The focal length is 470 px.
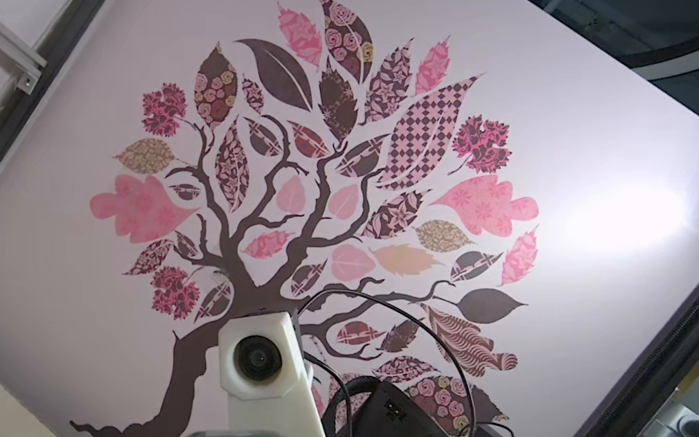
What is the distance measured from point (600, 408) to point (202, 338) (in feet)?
1.975

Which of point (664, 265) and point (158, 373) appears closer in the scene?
point (158, 373)

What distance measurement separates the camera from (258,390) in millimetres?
198

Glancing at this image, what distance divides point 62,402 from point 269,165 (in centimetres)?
51.8

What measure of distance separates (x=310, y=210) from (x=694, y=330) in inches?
21.82

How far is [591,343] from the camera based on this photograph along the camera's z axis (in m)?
0.779

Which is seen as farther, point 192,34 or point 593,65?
point 593,65

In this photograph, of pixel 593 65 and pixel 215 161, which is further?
pixel 593 65

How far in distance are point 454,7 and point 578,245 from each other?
1.267ft

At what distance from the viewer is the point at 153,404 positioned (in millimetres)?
694

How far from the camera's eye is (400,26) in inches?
31.83

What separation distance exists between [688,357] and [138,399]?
0.809 m

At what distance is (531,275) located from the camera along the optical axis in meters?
0.782

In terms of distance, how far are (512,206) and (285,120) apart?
367 mm

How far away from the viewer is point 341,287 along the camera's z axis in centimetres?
75.0

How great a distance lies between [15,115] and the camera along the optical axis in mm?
705

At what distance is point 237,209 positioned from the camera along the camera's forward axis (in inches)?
29.47

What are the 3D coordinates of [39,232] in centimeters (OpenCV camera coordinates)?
(-53.4, 1.7, 70.6)

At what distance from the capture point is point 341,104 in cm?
78.5

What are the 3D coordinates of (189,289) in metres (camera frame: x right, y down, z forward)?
(-0.264, 0.108, 0.724)

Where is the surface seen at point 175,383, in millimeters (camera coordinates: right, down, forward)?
(-285, 254, 703)
